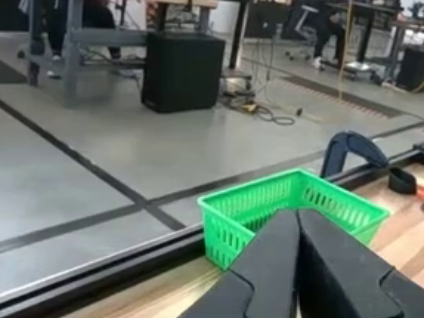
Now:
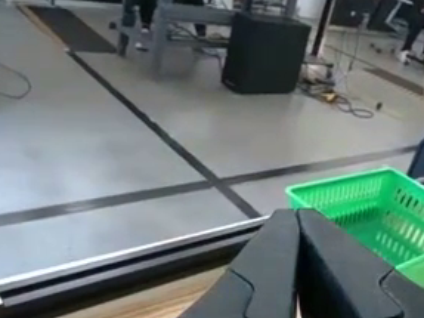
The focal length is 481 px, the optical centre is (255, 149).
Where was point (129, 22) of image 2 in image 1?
[38, 50]
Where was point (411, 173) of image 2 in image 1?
[324, 172]
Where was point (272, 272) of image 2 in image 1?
on the gripper
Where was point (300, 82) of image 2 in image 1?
[221, 95]
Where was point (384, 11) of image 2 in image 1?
[294, 20]
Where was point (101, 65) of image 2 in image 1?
[11, 97]
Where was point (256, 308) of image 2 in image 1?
on the gripper
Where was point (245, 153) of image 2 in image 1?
[173, 171]
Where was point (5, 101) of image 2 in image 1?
out of view
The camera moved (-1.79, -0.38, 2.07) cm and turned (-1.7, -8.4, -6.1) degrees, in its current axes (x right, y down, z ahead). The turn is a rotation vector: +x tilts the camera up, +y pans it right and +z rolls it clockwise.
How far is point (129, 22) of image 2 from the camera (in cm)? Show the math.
Same point in image 1: (38, 50)
Lens distortion: small
Corrected for the turn = (38, 50) rotated by (1.7, 8.4, 6.1) degrees = (129, 23)
Shift in y = 23 - 22 = 1 px, too small to triangulate
Depth by eye ≈ 412.8 cm
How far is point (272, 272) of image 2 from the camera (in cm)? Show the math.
Same point in image 1: it moves with the camera, so can't triangulate
Depth by eye ≈ 7.3 cm
